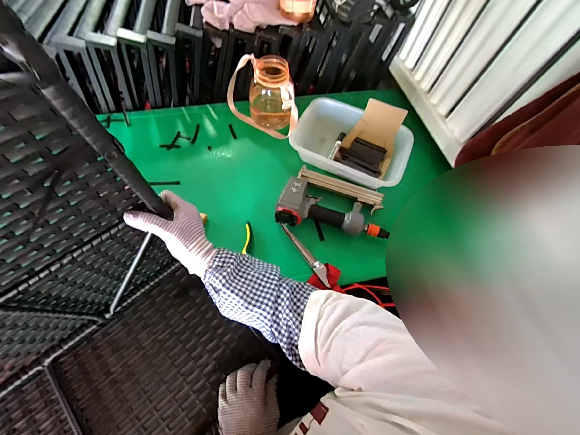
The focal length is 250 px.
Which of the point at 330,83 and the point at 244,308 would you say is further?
the point at 330,83

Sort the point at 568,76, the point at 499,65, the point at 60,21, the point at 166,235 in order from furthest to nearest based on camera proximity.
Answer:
the point at 60,21 > the point at 499,65 > the point at 568,76 > the point at 166,235

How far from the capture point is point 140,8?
2.112 ft

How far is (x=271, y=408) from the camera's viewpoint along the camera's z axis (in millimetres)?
403

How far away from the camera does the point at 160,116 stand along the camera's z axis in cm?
69.9

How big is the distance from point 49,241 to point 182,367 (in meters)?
0.299

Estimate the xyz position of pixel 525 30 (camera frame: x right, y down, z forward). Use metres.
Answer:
(0.423, -0.335, 0.448)

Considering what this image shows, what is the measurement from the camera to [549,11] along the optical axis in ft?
1.355

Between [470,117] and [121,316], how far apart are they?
2.770 ft

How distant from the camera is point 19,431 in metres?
0.390

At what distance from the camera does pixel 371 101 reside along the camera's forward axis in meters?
0.627

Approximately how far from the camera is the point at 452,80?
23.73 inches

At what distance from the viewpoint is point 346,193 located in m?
0.603

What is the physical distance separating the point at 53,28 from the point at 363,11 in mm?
749

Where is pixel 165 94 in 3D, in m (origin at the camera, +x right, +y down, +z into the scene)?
(-0.344, -0.340, 0.693)

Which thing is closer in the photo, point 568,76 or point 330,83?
point 568,76

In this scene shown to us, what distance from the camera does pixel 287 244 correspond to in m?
0.558

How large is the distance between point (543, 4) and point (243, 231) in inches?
26.53

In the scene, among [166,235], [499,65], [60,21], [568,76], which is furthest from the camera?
[60,21]

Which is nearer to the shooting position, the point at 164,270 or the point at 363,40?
the point at 164,270

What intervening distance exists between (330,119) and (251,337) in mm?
566

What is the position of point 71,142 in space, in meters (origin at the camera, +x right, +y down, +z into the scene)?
(-0.203, -0.070, 0.233)

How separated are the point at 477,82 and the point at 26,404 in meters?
1.039
